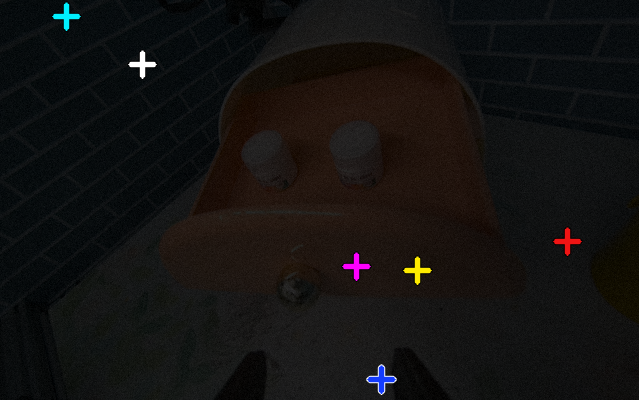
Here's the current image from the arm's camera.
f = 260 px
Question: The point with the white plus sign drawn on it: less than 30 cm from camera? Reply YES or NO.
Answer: NO

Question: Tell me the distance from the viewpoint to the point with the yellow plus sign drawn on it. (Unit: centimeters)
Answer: 12 cm

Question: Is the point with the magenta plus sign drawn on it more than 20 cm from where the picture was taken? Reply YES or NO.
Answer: NO

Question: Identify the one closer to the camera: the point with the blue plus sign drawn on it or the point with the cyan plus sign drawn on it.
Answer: the point with the blue plus sign drawn on it

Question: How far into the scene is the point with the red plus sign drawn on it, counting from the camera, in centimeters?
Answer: 30 cm

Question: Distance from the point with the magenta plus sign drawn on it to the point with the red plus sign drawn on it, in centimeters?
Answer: 33 cm

